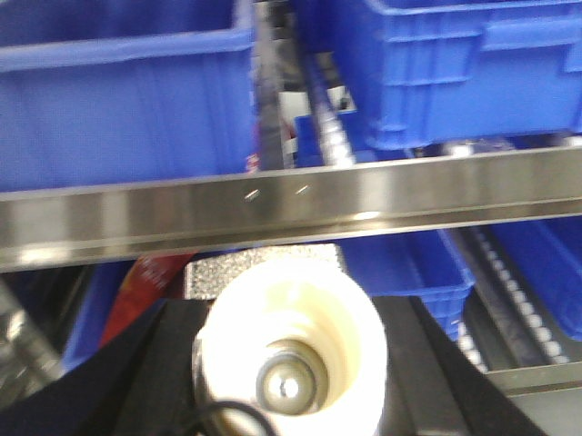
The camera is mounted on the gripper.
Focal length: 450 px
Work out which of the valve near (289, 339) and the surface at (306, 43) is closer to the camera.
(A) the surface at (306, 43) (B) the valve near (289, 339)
(B) the valve near (289, 339)
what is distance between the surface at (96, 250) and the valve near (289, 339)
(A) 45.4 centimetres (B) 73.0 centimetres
(A) 45.4 centimetres
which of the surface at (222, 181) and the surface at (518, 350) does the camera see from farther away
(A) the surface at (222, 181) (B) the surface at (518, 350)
(B) the surface at (518, 350)
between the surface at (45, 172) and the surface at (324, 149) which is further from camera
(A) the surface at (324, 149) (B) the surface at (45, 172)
(A) the surface at (324, 149)
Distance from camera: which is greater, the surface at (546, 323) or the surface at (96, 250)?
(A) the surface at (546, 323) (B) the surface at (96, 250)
(A) the surface at (546, 323)
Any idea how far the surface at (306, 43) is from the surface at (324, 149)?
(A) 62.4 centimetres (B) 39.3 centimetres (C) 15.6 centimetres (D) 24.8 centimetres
(B) 39.3 centimetres
